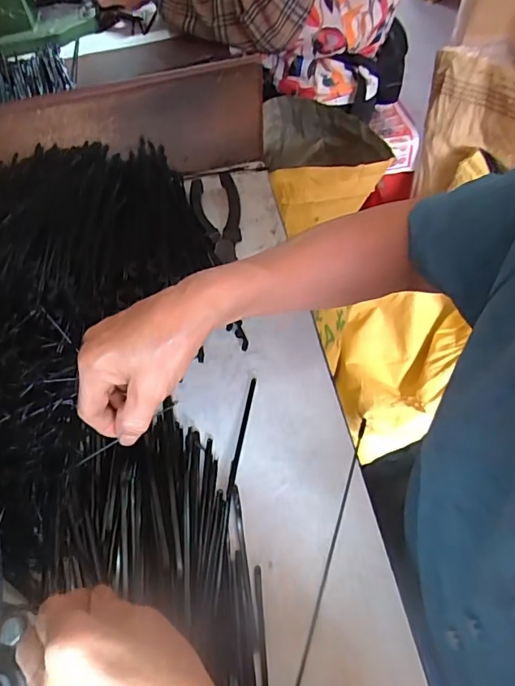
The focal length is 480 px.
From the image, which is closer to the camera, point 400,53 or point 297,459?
point 297,459

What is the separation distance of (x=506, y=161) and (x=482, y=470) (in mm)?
804

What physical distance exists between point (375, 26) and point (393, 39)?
4.44 inches

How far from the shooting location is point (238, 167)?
553 millimetres

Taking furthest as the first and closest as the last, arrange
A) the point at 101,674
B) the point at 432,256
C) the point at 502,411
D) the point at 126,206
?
the point at 126,206
the point at 432,256
the point at 502,411
the point at 101,674

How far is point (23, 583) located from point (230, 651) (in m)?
0.14

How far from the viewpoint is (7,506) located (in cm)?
32.8

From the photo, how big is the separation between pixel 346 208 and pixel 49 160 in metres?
0.36

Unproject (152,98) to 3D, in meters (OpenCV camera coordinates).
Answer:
(-0.111, -0.256, 0.480)

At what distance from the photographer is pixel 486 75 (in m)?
0.85

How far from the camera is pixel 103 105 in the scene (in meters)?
0.47

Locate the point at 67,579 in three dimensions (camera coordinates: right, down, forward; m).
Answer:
(-0.126, 0.155, 0.309)

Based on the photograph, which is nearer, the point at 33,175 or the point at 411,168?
the point at 33,175

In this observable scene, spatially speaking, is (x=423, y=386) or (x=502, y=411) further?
(x=423, y=386)

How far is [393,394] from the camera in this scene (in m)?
0.89

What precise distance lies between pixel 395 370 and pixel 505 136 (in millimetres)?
445

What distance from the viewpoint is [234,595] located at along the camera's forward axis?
30.8 centimetres

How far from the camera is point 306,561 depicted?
0.32m

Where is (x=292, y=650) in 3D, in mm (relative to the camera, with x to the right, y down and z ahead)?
(19, 183, 297)

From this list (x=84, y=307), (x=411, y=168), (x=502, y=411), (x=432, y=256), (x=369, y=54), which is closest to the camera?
(x=502, y=411)

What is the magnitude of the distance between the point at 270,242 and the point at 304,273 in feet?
0.56

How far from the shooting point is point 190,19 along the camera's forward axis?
0.69 metres

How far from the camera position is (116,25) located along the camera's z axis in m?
0.79
